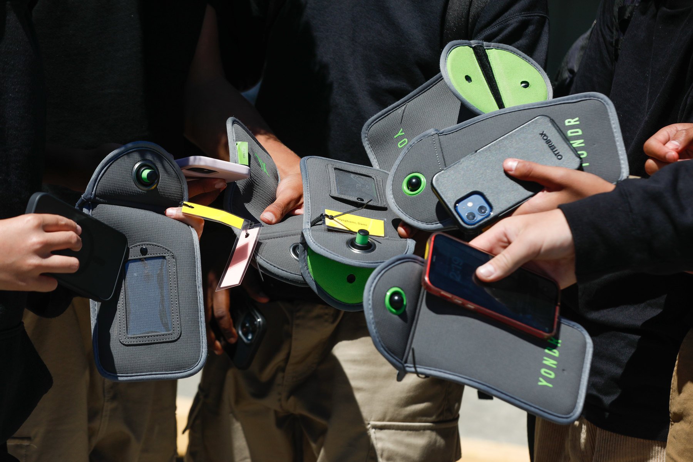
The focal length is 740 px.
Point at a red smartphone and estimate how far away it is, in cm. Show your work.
Pixel: (491, 298)
Edges: (426, 256), (557, 318)
Size in the image = √((557 − 426)² + (318 − 256)²) = 145 px
True size ≈ 14.3 cm
Distance from the camera = focal length × true size / size in the image = 740 × 14.3 / 145 = 73.0 cm
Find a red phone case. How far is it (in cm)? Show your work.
Pixel: (475, 306)
Edges: (426, 263), (550, 337)
Size in the image = √((550 − 426)² + (337 − 263)²) = 144 px
True size ≈ 14.1 cm
Distance from the camera = focal length × true size / size in the image = 740 × 14.1 / 144 = 72.5 cm
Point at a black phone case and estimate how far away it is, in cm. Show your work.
Pixel: (493, 174)
Edges: (443, 204), (563, 136)
Size in the image = √((563 − 443)² + (204 − 136)²) = 138 px
True size ≈ 14.3 cm
Distance from the camera = focal length × true size / size in the image = 740 × 14.3 / 138 = 76.7 cm
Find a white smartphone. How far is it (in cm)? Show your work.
Pixel: (212, 168)
Edges: (176, 163), (249, 173)
Size in the image = √((249 − 176)² + (173 − 163)²) = 74 px
True size ≈ 8.5 cm
Distance from the camera = focal length × true size / size in the image = 740 × 8.5 / 74 = 85.0 cm
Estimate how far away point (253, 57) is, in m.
1.11
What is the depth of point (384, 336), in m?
0.71
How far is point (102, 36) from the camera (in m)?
0.92
